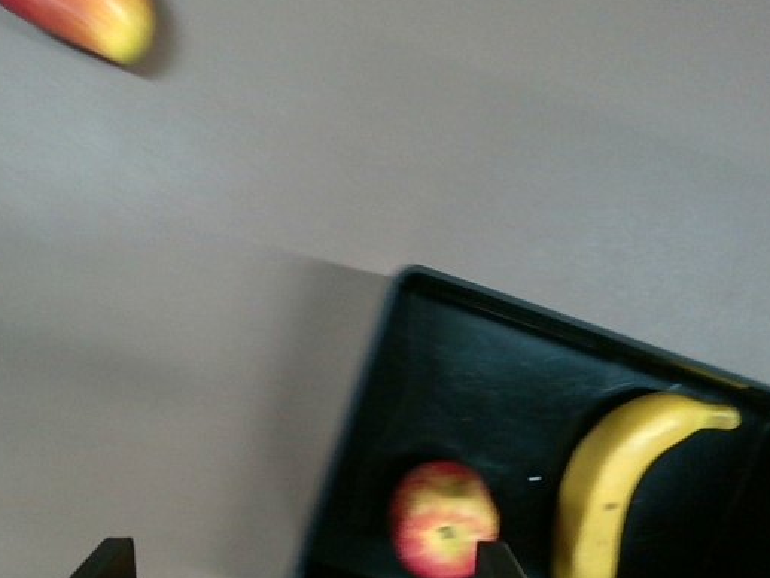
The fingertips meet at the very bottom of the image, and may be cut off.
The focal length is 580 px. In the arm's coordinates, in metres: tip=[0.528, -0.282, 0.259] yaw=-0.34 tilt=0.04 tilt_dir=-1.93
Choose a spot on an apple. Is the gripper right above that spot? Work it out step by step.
Apple: at (444, 511)
Where the gripper would land: (327, 394)
Gap right in the image ≈ 0.074 m
Gap up in the image ≈ -0.065 m
Image right, in the arm's axes = (cos(yaw), sin(yaw)) = (cos(-0.34), sin(-0.34)) = (0.943, -0.333)
Image up, in the arm's axes = (-sin(yaw), cos(yaw)) = (0.333, 0.943)
Move = gap right · image right + gap up · image up = 0.074 · (0.943, -0.333) + (-0.065) · (0.333, 0.943) = (0.048, -0.086) m
Target = tip + move = (0.528, -0.282) + (0.048, -0.086) = (0.576, -0.368) m
Length of the move = √(0.048² + (-0.086)²) = 0.098 m
Lined up (within 0.02 m)? 0.098 ≥ 0.02, so no
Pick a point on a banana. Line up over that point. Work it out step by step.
Banana: at (639, 429)
Where the gripper would land: (327, 394)
Gap right in the image ≈ 0.211 m
Gap up in the image ≈ -0.021 m
Image right, in the arm's axes = (cos(yaw), sin(yaw)) = (cos(-0.34), sin(-0.34)) = (0.943, -0.333)
Image up, in the arm's axes = (-sin(yaw), cos(yaw)) = (0.333, 0.943)
Move = gap right · image right + gap up · image up = 0.211 · (0.943, -0.333) + (-0.021) · (0.333, 0.943) = (0.192, -0.090) m
Target = tip + move = (0.528, -0.282) + (0.192, -0.090) = (0.720, -0.372) m
Length of the move = √(0.192² + (-0.090)²) = 0.212 m
Lined up to begin with (within 0.02 m)? 0.212 ≥ 0.02, so no
